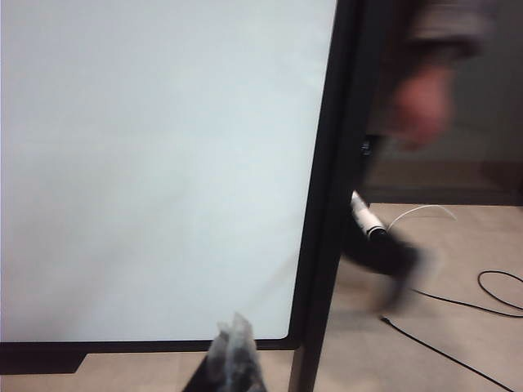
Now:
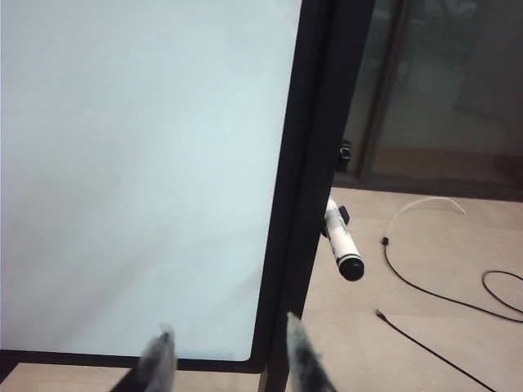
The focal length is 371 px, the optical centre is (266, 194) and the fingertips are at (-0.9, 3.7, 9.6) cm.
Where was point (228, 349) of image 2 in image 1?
[265, 330]
